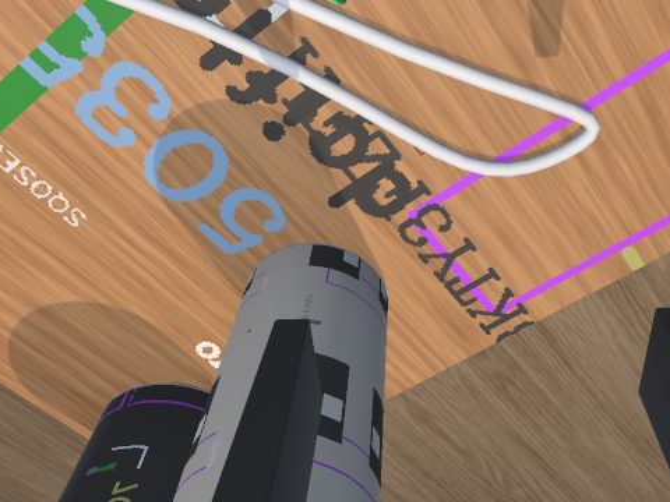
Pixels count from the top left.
Input: Relative to the TCP, is the can located at [344, 367] off to the right?
Output: nope
Input: What's the along-axis gap between the gripper tips and the can located at [344, 367]?
Output: 3.9 cm
Input: From fingertips to the spot at [208, 81], what's the distance?
Output: 12.7 cm
Input: Q: how far are the fingertips from the spot at [272, 11]?
Output: 12.1 cm
Input: How far away does the spot at [380, 282] sit from the point where this was shot?
Output: 23.4 cm
Input: Please say if the spot at [380, 282] is on the left or right of the tool.
Output: left
